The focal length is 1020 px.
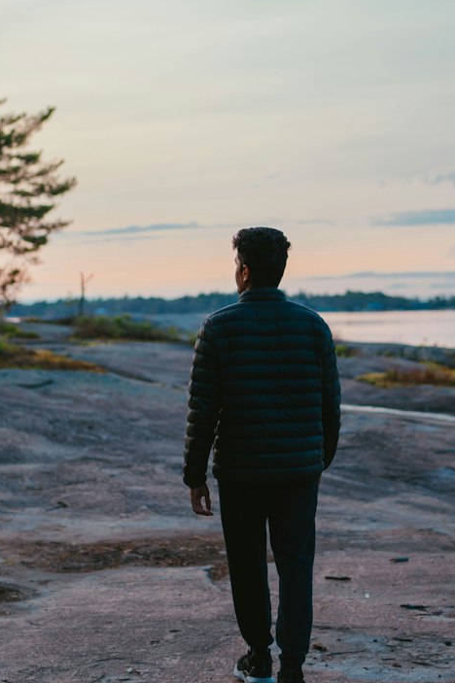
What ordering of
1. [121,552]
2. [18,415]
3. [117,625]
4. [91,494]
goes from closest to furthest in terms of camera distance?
[117,625] → [121,552] → [91,494] → [18,415]

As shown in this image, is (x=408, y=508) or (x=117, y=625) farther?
(x=408, y=508)

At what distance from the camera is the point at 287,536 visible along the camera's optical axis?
15.5 feet

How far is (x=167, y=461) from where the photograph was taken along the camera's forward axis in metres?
14.2

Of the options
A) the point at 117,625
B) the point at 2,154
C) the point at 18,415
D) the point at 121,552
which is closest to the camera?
the point at 117,625

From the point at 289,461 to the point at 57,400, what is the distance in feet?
42.3

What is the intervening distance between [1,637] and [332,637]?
1.87 m

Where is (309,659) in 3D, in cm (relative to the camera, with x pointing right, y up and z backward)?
(44, -168, -554)

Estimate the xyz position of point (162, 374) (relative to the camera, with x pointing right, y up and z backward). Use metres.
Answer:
(-1.46, -0.73, -23.14)

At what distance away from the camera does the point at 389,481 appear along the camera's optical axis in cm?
1427

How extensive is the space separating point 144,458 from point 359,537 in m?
4.93

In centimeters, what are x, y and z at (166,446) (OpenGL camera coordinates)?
(-90, -154, -1524)

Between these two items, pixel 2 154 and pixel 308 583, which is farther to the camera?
pixel 2 154

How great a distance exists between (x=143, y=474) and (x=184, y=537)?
3.61 metres

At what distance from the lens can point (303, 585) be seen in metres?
4.75

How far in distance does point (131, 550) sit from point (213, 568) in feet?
3.51

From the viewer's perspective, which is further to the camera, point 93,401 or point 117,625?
point 93,401

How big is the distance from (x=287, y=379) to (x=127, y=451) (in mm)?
10148

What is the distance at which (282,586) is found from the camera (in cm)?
482

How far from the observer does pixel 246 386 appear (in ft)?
15.5

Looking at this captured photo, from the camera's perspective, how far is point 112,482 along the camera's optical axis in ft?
40.8

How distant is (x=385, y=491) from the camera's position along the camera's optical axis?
1353cm

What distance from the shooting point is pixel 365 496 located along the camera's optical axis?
511 inches
